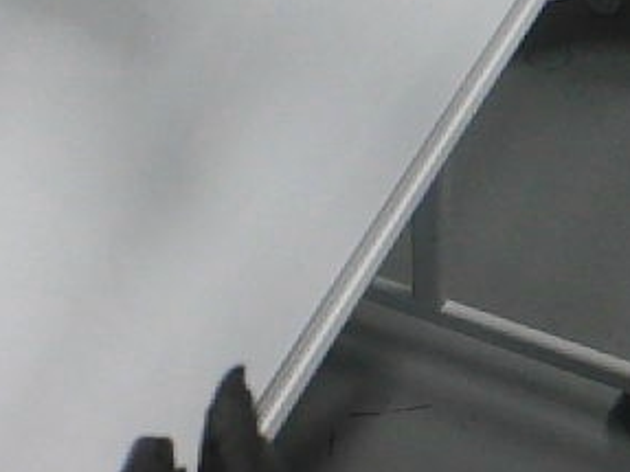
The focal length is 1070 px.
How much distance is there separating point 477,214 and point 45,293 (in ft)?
4.11

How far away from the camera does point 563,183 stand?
1.63 m

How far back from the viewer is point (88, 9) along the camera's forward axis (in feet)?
1.42

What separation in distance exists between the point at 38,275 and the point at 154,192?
0.214ft

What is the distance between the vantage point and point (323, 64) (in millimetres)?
517

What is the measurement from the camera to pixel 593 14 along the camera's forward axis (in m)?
1.87

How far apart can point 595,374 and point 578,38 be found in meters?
0.69

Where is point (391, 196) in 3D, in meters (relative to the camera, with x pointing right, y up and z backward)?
(0.038, 0.020, -0.549)

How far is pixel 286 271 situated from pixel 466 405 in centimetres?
95.4

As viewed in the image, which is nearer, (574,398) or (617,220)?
(574,398)

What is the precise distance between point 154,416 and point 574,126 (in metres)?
1.37

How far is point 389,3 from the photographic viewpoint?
0.55 m

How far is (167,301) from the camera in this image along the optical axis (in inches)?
17.54

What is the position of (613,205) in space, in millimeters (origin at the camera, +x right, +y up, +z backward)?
(423, 43, -1598)

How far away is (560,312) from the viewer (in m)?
1.48

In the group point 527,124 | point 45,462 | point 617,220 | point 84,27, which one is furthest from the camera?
point 527,124

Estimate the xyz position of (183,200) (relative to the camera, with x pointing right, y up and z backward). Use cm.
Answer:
(-5.6, 1.5, -45.4)

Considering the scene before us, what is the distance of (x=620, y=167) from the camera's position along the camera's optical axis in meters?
1.64

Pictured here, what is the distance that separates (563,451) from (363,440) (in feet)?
0.79

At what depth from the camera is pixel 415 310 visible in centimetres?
140.5

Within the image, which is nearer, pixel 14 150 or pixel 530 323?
pixel 14 150

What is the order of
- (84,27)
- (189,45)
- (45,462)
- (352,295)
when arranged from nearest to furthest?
(45,462), (84,27), (189,45), (352,295)

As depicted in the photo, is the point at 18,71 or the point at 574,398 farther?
the point at 574,398
